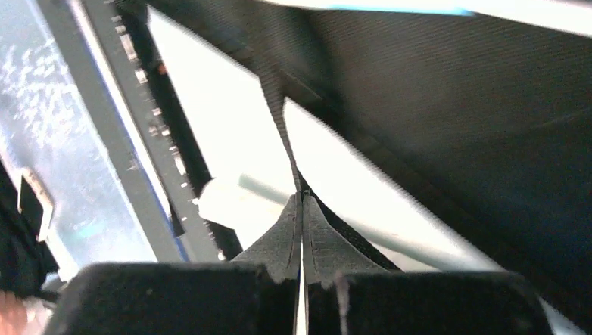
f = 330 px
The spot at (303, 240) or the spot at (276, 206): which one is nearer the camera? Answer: The spot at (303, 240)
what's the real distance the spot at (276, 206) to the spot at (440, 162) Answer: 3.9 in
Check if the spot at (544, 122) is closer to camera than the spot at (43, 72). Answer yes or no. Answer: Yes
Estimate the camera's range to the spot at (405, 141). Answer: 6.1 in
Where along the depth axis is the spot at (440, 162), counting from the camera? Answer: 5.9 in
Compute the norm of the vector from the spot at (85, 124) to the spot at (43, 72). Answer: 3.4 in
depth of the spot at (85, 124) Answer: 13.8 in
